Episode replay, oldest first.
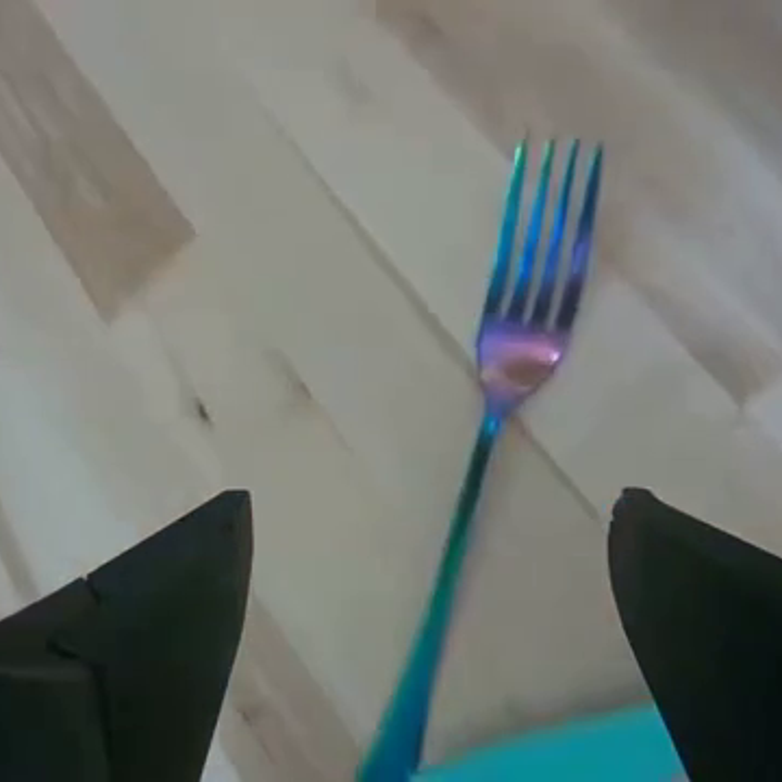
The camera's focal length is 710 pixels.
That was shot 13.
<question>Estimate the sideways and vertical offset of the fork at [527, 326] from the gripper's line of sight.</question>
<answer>Right 1.3 inches; up 0.2 inches.</answer>
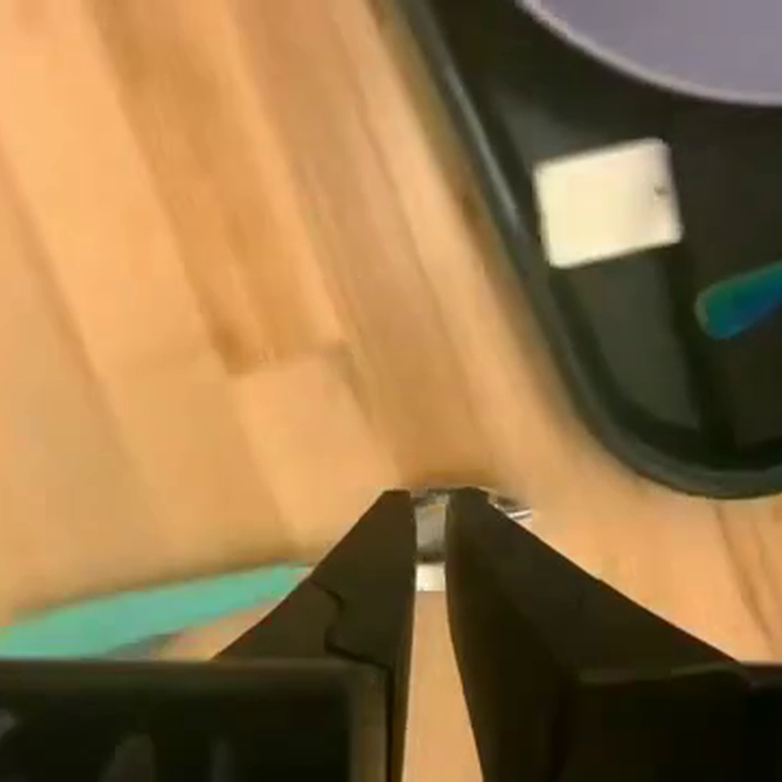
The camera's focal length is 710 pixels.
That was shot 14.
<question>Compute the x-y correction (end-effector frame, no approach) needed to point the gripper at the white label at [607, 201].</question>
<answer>Right 2.8 inches; up 1.3 inches.</answer>
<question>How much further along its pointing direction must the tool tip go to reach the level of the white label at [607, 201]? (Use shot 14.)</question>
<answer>6.0 inches.</answer>
